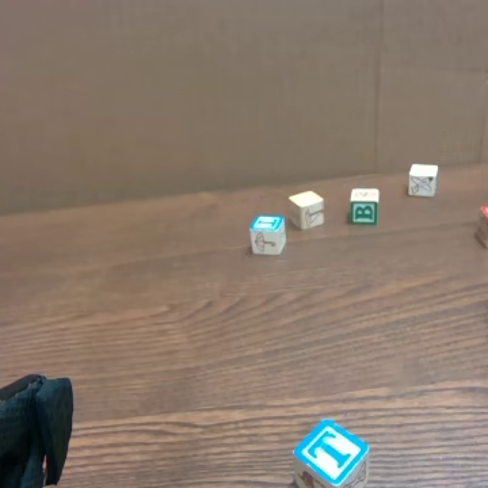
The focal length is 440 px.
### From the camera's view, the green-marked cube at [363, 195] is on which side of the pale cube at [267, 225]: left or right?
right

### If a robot that mixes up left and right were told to grab the one on the right in this view, which of the pale cube at [267, 225] or the green-marked cube at [363, 195] would it grab?
the pale cube

### Would the blue-faced cube at [330, 453] need a longer hook than the green-marked cube at [363, 195] to pull it in to the camera?
no

### Compared with the blue-faced cube at [330, 453], does the pale cube at [267, 225] need the focus ring turned more toward minimum focus?
no

